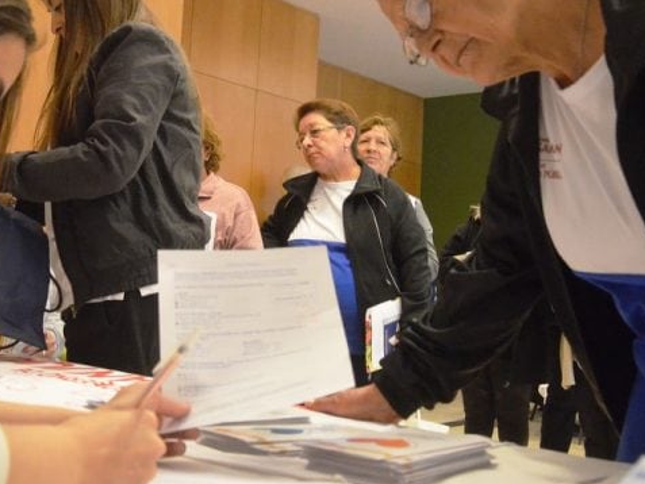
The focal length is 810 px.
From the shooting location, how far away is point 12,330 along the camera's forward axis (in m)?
1.46

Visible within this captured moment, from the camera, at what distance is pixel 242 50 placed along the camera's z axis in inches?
222

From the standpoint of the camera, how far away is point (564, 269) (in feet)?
3.61

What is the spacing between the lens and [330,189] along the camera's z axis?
3241 mm

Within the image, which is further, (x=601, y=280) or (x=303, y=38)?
(x=303, y=38)

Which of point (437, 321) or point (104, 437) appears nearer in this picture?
point (104, 437)

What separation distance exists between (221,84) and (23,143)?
2.71 m

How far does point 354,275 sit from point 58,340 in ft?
4.86

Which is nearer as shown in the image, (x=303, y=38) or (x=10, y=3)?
(x=10, y=3)

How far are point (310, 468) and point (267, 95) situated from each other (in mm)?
5138

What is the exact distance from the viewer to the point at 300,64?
6054mm

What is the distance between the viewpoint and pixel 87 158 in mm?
1323

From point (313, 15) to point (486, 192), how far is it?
518cm

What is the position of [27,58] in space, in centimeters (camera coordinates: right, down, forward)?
(-29, -18, 79)

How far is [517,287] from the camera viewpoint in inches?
47.8

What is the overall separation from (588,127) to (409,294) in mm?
1933

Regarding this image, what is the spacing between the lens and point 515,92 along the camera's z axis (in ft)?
3.98

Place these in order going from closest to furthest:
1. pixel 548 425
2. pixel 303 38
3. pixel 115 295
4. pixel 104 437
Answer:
1. pixel 104 437
2. pixel 115 295
3. pixel 548 425
4. pixel 303 38

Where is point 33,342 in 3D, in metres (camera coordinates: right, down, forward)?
(-0.53, 0.19, 1.48)

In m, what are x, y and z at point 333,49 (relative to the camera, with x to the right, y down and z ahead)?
(0.09, -1.68, 7.06)

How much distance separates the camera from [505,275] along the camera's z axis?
3.94ft

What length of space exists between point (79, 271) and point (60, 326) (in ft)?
0.96

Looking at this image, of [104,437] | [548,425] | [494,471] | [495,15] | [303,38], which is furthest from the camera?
[303,38]
